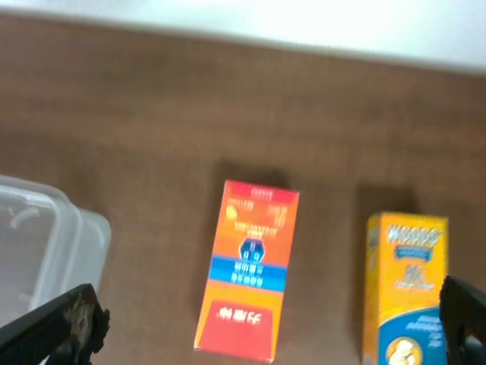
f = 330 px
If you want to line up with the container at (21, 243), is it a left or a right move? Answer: left
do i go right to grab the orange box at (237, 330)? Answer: no
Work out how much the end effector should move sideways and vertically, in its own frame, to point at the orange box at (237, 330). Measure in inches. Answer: left 0.7 in / down 6.1 in
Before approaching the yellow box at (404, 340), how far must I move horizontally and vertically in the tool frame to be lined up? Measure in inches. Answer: right 4.7 in / down 6.1 in
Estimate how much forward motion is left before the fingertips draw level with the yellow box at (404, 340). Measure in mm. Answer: around 116 mm
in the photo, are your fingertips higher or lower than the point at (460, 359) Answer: higher
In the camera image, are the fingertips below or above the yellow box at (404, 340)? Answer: above
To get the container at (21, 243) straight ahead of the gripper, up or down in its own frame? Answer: down
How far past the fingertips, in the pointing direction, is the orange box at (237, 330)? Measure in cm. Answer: around 12.6 cm
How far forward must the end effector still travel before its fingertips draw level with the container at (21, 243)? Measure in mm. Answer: around 204 mm
